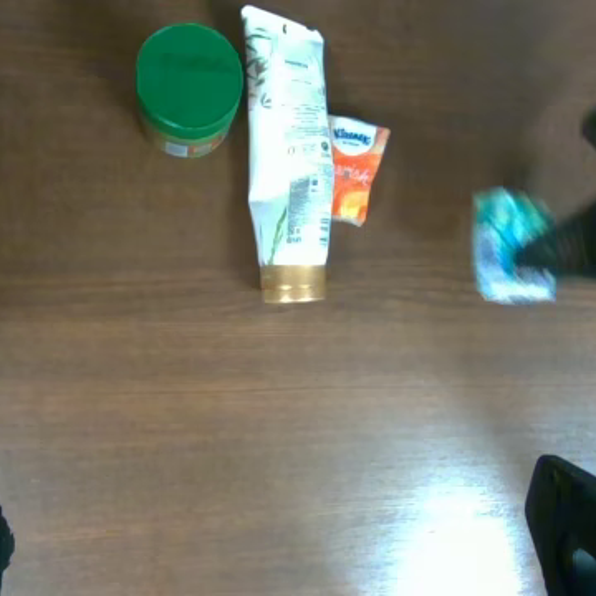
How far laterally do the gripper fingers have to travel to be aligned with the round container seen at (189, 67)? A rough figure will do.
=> left by 5 cm
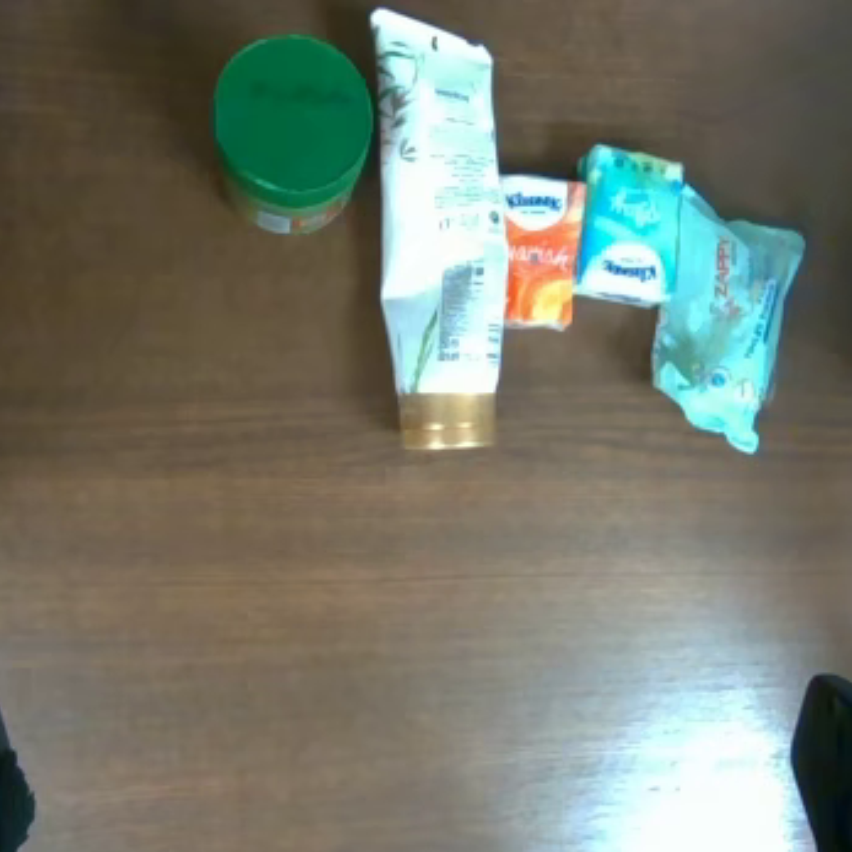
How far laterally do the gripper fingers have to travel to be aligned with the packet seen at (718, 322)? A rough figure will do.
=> right by 16 cm
